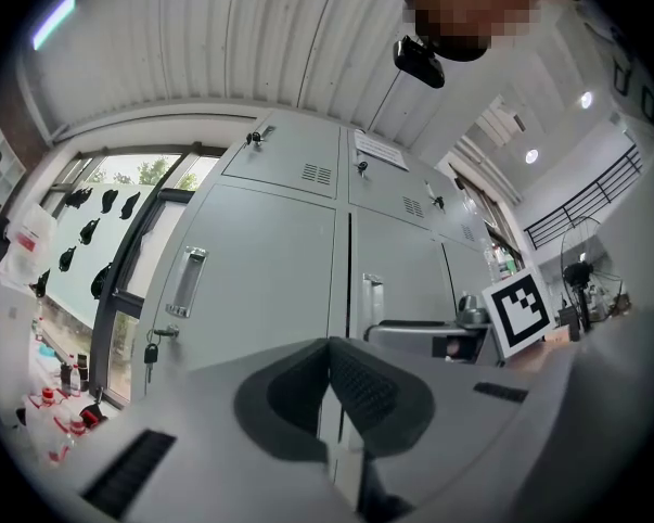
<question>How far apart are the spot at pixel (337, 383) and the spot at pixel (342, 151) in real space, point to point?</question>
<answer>546 mm</answer>
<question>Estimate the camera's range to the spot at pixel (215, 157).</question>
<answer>1265 mm</answer>
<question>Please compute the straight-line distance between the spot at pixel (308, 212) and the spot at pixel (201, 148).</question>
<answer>1844 mm</answer>
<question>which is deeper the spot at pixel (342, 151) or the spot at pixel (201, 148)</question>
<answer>the spot at pixel (201, 148)</answer>
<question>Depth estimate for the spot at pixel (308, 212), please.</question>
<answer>313 mm</answer>
